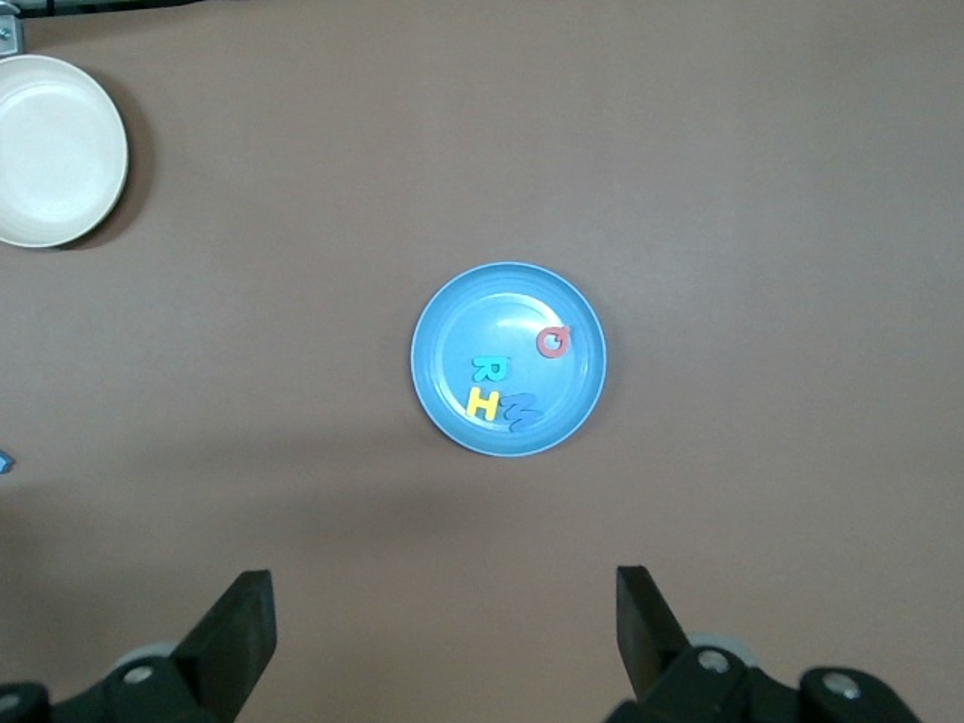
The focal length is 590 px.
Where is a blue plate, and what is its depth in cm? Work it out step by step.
Pixel: (509, 342)
Edge pixels: (411, 359), (606, 359)
Size in the image = 606 - 411 = 195 px
Physical size ≈ 19.7 cm
Depth = focal length * physical size / size in the image = 590 * 19.7 / 195 = 59.6 cm
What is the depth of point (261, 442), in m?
0.630
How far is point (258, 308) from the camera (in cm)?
62.4
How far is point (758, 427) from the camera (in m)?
0.603
